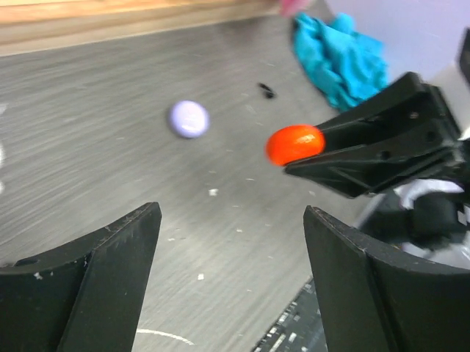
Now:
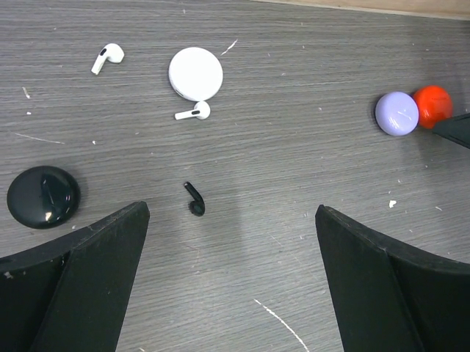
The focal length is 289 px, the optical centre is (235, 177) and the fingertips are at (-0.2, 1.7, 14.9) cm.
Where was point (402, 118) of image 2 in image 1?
[192, 122]
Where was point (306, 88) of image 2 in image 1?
[100, 124]
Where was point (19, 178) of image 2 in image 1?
out of view
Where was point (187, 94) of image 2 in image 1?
out of view
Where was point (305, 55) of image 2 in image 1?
[87, 94]
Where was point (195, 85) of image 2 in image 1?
out of view
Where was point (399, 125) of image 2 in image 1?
[193, 127]
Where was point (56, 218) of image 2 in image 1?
out of view
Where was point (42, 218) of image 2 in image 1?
out of view
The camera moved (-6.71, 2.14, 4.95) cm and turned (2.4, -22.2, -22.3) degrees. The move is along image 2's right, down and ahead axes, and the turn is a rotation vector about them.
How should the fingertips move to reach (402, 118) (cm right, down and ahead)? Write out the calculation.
Same point in image 1: (192, 122)
Lens distortion: small
Corrected for the turn = (192, 122) rotated by (-2.4, 22.2, 22.3) degrees = (325, 142)
Shift in x = 325 - 402 = -77 px
Pixels from centre = 325 - 235 = 90 px
Depth = (focal length * move right - pixels from centre * move ahead) / shift = (289 * (-6.71) - 90 * 4.95) / (-77) = (-1939.19 - 445.5) / (-77) = -2384.69 / (-77) = 31.0 cm
Right of the camera ~ 18.2 cm
Down from the camera ~ -6.4 cm
From the fingertips = (right, down, depth) - fingertips = (18.2, -6.4, 31.0) - (-0.2, 1.7, 14.9) = (18.4, -8.1, 16.1) cm
Between the fingers? no
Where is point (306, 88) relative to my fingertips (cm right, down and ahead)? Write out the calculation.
Same point in image 1: (100, 124)
Lens distortion: small
Corrected for the turn = (100, 124) rotated by (-2.4, 22.2, 22.3) degrees = (243, 118)
Shift in x = 243 - 306 = -63 px
Pixels from centre = 243 - 235 = 8 px
Depth = (focal length * move right - pixels from centre * move ahead) / shift = (289 * (-6.71) - 8 * 4.95) / (-63) = (-1939.19 - 39.6) / (-63) = -1978.79 / (-63) = 31.4 cm
Right of the camera = (x - centre x) * depth / focal length = (306 - 235) * 31.4 / 289 = 7.7 cm
Down from the camera = (y - centre y) * depth / focal length = (88 - 177) * 31.4 / 289 = -9.7 cm
From the fingertips = (right, down, depth) - fingertips = (7.7, -9.7, 31.4) - (-0.2, 1.7, 14.9) = (7.9, -11.4, 16.5) cm
Between the fingers? no
